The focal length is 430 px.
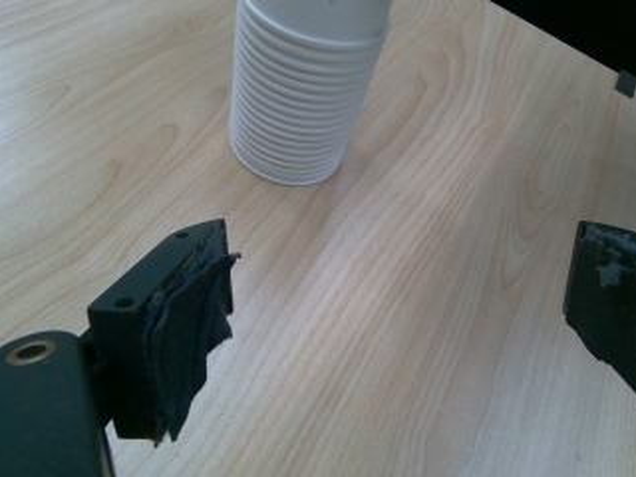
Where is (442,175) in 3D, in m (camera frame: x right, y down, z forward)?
(0.087, -0.044, 0.294)

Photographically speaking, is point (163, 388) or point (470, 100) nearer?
point (163, 388)

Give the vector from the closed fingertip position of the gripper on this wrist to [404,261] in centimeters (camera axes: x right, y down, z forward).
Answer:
(3.1, 1.1, 13.8)

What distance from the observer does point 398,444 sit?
192 mm

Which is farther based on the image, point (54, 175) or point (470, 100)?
point (470, 100)

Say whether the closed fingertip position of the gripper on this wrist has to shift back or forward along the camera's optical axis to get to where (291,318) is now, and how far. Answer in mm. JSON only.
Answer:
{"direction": "forward", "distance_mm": 105}

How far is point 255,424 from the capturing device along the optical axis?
186 mm

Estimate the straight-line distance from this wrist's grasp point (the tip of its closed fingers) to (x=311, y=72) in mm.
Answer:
121

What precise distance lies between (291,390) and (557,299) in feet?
0.566

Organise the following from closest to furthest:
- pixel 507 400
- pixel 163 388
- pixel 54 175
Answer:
1. pixel 163 388
2. pixel 507 400
3. pixel 54 175

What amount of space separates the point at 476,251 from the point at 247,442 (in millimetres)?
169

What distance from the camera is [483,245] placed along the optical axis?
0.266m

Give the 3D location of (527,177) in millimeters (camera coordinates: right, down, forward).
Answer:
(158, -46, 312)

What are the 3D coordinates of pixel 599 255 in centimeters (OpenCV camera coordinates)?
(4.8, 0.3, 7.0)

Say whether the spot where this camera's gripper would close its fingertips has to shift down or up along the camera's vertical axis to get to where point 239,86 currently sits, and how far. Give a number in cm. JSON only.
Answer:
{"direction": "up", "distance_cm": 8.1}

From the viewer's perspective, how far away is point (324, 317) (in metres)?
0.220

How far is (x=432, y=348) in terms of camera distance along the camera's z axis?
0.724 ft

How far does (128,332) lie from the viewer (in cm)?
6.0

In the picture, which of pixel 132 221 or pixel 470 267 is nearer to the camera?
pixel 132 221

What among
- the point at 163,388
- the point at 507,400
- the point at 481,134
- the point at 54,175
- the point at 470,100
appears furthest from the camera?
the point at 470,100

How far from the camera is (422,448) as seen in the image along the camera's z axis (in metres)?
0.193

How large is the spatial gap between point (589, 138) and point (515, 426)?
276 millimetres

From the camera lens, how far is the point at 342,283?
9.15 inches

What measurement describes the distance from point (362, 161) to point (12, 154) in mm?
194

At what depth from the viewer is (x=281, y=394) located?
0.195 m

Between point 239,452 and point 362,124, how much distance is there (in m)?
0.221

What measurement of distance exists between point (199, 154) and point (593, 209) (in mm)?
282
